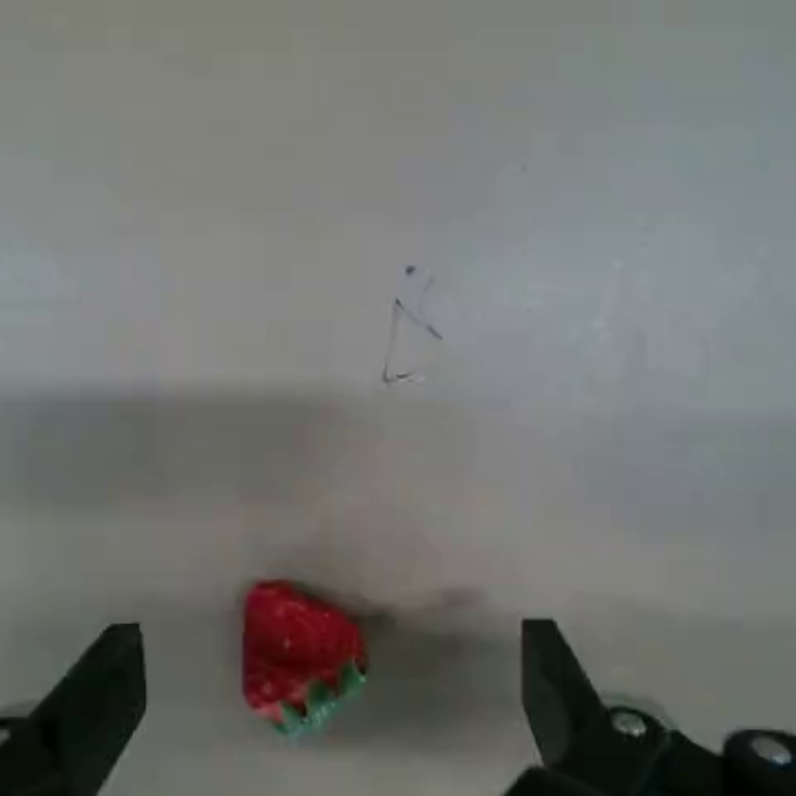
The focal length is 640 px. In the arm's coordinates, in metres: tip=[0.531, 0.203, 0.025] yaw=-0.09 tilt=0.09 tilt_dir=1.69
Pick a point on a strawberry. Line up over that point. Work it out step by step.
Strawberry: at (300, 652)
Going straight down, the gripper lands at: (339, 619)
Error right in the image ≈ -0.009 m
Error up in the image ≈ -0.007 m
Image right, in the arm's axes = (cos(yaw), sin(yaw)) = (cos(-0.09), sin(-0.09)) = (0.996, -0.090)
Image up, in the arm's axes = (-sin(yaw), cos(yaw)) = (0.090, 0.996)
Move = error right · image right + error up · image up = -0.009 · (0.996, -0.090) + (-0.007) · (0.090, 0.996) = (-0.010, -0.006) m
Goal = tip + move = (0.531, 0.203) + (-0.010, -0.006) = (0.521, 0.197) m
Length of the move = √((-0.010)² + (-0.006)²) = 0.012 m
Lined up to begin with (within 0.02 m)? 0.012 < 0.02, so yes
